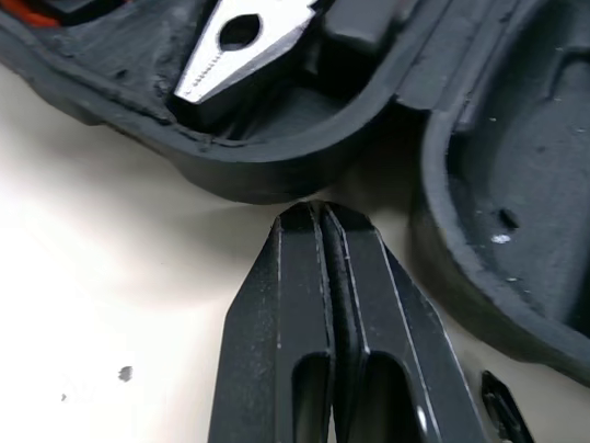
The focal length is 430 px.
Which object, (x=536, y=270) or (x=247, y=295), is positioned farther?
(x=536, y=270)

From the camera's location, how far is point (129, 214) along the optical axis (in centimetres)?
10.7

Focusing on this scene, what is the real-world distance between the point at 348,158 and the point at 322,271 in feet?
0.09

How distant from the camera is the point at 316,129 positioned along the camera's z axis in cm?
7.5

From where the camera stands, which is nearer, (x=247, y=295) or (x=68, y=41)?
(x=247, y=295)

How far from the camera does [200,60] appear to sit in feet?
0.28

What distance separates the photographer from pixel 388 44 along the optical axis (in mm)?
87

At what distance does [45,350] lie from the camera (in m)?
0.10

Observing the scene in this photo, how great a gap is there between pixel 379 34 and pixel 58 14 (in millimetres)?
69

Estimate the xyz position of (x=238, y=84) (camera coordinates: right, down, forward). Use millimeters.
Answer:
(-11, -27, 85)

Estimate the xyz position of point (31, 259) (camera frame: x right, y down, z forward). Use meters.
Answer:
(-0.065, 0.009, 0.107)

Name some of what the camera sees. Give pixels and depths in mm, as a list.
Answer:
- tool case (275, 172): 76 mm

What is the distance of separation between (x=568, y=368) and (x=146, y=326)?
8.2cm

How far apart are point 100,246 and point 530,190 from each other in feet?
0.34

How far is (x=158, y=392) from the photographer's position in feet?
0.30

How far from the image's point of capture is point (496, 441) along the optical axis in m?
0.08

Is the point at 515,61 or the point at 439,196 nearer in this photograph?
the point at 439,196

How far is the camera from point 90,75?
8.2 centimetres
